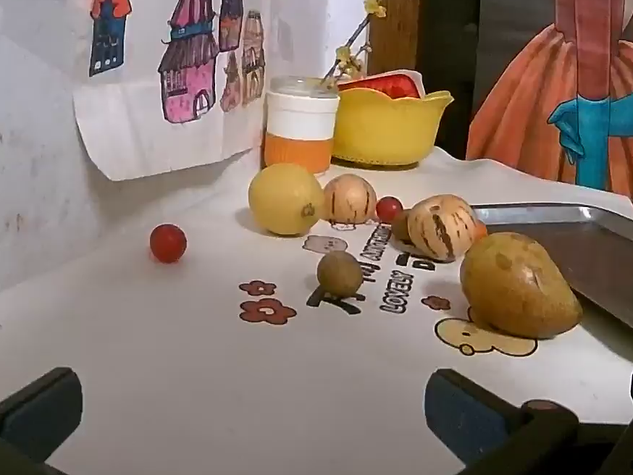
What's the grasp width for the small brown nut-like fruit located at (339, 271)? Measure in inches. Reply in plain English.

To grasp the small brown nut-like fruit located at (339, 271), the gripper must open about 1.0 in.

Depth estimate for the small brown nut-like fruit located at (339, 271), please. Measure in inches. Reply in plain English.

The small brown nut-like fruit located at (339, 271) sits 12.1 in from the camera.

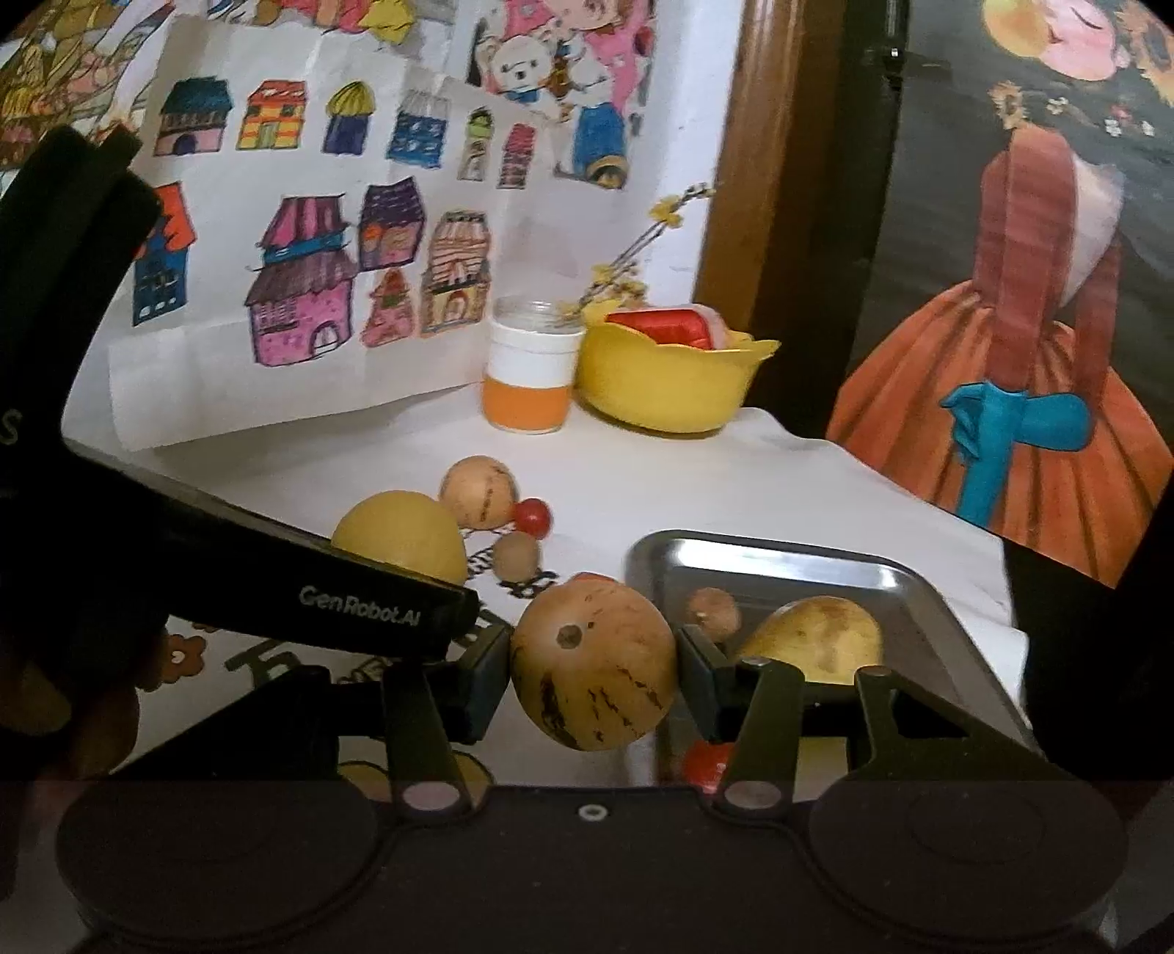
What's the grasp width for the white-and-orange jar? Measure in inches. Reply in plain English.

To grasp the white-and-orange jar, the gripper must open about 2.9 in.

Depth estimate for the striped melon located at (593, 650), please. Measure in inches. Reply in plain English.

The striped melon located at (593, 650) sits 5.0 in from the camera.

